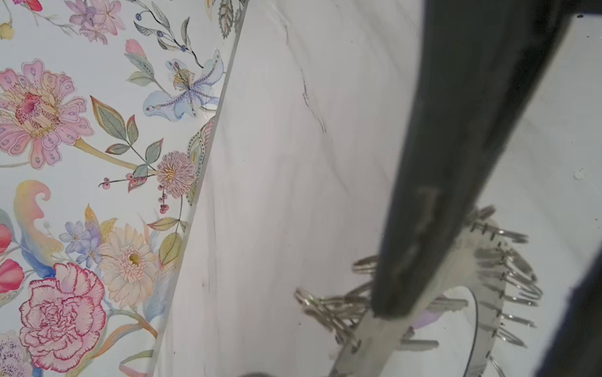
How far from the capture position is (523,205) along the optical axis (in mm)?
333

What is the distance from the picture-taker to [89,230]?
1.652 feet

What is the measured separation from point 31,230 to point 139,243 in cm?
17.7

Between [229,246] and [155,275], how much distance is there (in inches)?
7.39

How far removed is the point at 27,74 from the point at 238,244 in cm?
40.5

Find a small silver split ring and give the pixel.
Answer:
(252, 376)

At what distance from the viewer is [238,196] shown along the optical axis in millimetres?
559

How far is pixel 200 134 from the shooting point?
27.67 inches

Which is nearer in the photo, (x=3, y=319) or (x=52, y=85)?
(x=3, y=319)

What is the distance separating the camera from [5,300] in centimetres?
39.9

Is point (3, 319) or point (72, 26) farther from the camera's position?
point (72, 26)

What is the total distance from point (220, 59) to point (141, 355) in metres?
0.62

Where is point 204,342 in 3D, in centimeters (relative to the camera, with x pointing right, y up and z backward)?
(-15.2, -22.6, -48.1)

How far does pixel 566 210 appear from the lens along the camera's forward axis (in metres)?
0.32

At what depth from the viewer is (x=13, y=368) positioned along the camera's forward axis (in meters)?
0.40

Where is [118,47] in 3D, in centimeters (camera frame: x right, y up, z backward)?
(-33.5, 23.9, -57.0)

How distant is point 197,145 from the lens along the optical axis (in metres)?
0.69
